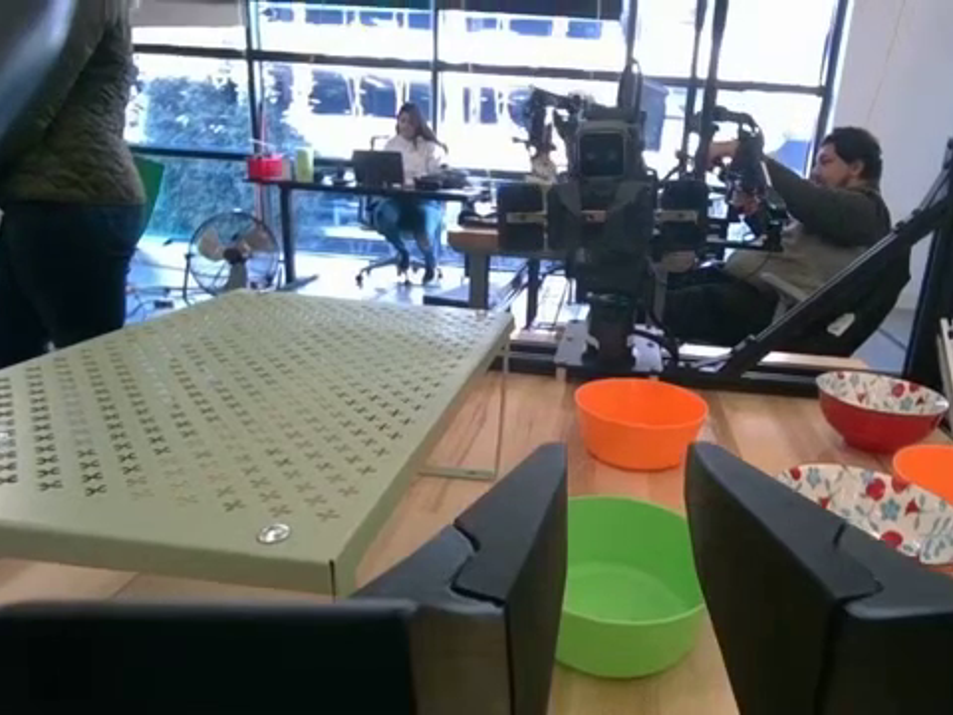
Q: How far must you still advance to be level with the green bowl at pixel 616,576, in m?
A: 0.234
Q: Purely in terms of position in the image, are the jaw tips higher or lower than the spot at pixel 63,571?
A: higher
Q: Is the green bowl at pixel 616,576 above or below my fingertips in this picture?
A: below
